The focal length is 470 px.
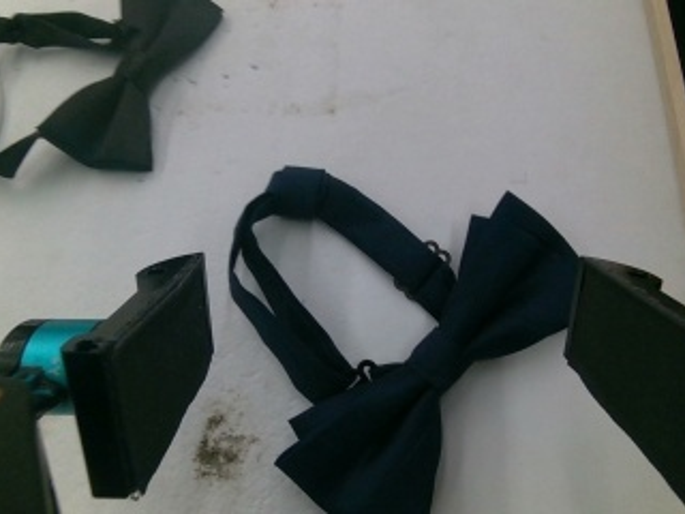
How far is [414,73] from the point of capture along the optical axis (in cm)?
21.1

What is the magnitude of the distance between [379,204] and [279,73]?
8.3 cm

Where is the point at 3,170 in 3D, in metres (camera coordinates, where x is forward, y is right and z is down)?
(0.197, -0.145, -0.037)

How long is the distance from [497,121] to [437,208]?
49mm

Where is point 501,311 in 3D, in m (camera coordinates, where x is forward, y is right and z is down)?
(0.164, 0.057, 0.019)

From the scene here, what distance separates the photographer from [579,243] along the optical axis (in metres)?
0.178

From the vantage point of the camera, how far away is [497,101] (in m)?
0.202

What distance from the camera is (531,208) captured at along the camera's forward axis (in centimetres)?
17.2

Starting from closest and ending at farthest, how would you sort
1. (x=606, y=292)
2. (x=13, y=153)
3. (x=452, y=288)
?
1. (x=606, y=292)
2. (x=452, y=288)
3. (x=13, y=153)

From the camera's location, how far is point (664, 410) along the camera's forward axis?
0.241 feet

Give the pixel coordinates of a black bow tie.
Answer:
[103,118]

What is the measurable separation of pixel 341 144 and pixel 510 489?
14.5 centimetres

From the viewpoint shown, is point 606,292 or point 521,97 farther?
point 521,97

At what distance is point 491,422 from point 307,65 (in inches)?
6.76

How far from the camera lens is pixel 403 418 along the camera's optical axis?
0.153m

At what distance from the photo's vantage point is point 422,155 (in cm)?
19.6

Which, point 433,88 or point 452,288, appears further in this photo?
point 433,88

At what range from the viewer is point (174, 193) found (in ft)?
0.657
